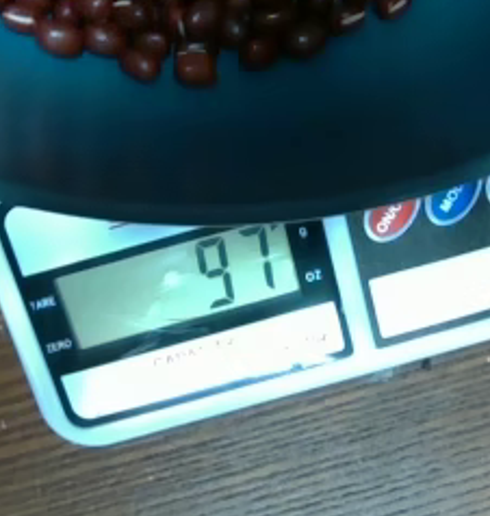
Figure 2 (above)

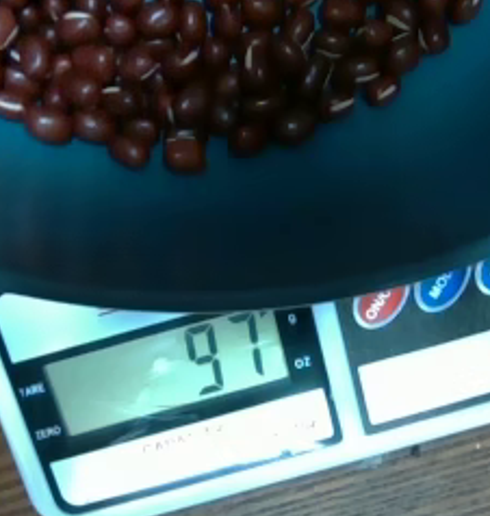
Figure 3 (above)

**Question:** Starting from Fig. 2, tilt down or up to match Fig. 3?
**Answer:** up

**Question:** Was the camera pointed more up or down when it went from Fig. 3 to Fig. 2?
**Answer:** down

